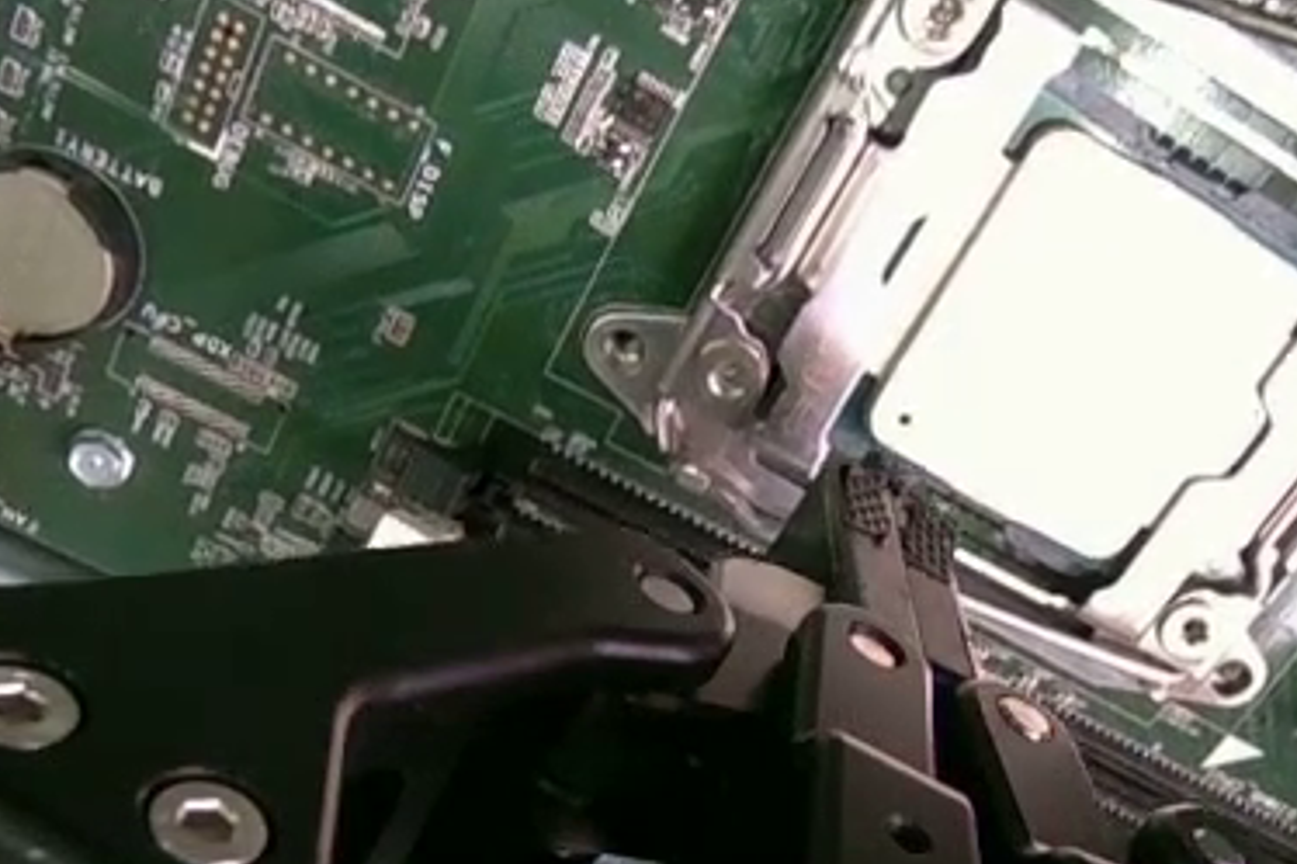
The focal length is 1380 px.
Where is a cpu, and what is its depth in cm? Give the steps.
Pixel: (1135, 352)
Edge pixels: (1001, 513), (1199, 198)
Size in pixels = √((1199 − 1001)² + (513 − 198)²) = 372 px
Physical size ≈ 4.2 cm
Depth = focal length × physical size / size in pixels = 1380 × 4.2 / 372 = 15.6 cm
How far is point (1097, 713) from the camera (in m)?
0.194
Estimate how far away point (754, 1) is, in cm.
15.1
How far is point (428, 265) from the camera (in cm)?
16.5
